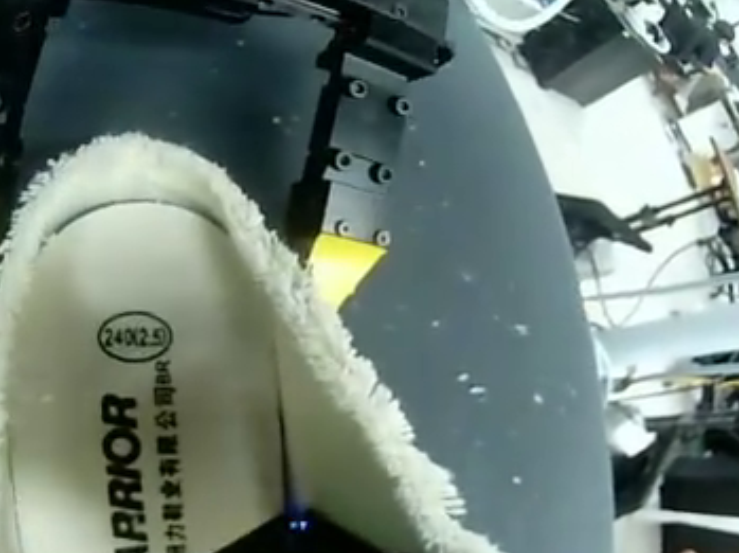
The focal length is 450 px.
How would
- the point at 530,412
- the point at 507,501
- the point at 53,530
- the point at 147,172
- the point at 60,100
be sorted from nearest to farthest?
the point at 53,530 < the point at 147,172 < the point at 60,100 < the point at 507,501 < the point at 530,412

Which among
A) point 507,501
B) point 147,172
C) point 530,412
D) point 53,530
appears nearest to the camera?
point 53,530

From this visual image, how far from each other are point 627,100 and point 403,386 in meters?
2.953

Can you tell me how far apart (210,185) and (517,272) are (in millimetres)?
156

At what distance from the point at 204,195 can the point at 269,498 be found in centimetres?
7.5

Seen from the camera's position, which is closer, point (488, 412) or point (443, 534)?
point (443, 534)

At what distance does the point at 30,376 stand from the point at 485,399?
0.162 metres

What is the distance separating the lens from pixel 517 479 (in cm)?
17.6

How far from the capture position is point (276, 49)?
0.176 metres

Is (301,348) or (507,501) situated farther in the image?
(507,501)

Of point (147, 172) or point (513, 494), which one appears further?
point (513, 494)

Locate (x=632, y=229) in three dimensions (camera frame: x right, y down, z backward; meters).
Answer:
(0.615, -0.135, -0.919)

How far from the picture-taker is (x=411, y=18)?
107 mm

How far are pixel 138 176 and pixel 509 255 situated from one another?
168 mm

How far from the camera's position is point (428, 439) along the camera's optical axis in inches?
6.13

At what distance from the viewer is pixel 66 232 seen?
8.8cm

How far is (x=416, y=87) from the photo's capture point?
0.711ft

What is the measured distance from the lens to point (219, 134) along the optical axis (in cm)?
14.8

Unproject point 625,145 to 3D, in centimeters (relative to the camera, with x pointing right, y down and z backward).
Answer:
(157.8, -86.2, -234.9)

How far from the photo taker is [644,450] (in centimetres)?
85.5

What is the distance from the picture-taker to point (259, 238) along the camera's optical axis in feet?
0.331

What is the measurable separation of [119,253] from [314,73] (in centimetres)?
12.7

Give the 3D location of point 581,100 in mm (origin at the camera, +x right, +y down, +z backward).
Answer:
(1135, -964, -2064)
